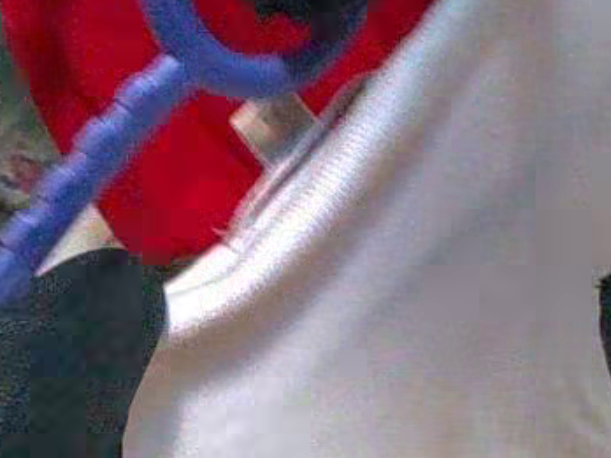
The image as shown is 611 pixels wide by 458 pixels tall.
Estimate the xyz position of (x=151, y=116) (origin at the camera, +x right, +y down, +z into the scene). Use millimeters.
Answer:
(-22, -16, 105)

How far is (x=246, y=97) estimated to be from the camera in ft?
0.339

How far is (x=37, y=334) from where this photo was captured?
0.071 m

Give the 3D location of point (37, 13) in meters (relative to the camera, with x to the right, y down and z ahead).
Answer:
(-0.158, -0.128, 0.422)

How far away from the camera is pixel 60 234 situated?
0.346ft

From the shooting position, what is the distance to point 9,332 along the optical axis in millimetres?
73

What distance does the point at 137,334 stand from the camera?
0.090 metres

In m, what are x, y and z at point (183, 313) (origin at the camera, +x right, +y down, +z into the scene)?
(-0.018, 0.012, 0.104)

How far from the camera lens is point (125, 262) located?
0.092m

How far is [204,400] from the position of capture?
0.374 ft

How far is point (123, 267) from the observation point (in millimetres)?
91

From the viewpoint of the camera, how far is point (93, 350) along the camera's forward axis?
0.076m
